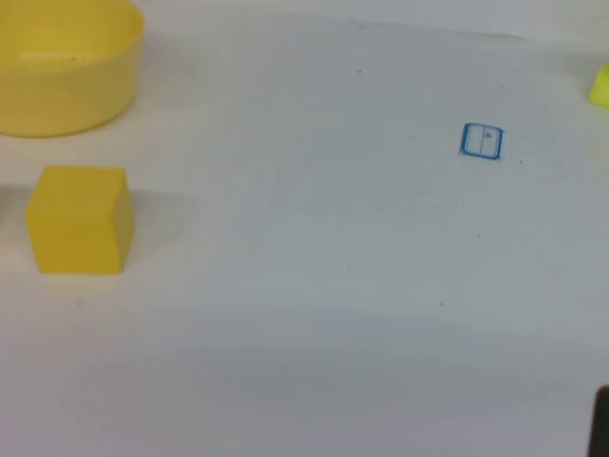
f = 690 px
Query: Give me the width of the outer yellow cube, please.
A. 5.0 cm
B. 10.2 cm
Result: A
Query: Let me know the depth of the yellow bowl.
A. 91.3 cm
B. 46.4 cm
Result: B
Query: Let me know the depth of the outer yellow cube.
A. 30.5 cm
B. 15.4 cm
Result: A
Query: distance the outer yellow cube located at column 77, row 212 and the yellow bowl located at column 70, row 37
A. 21.2 cm
B. 83.9 cm
C. 42.2 cm
D. 166.8 cm
Result: A
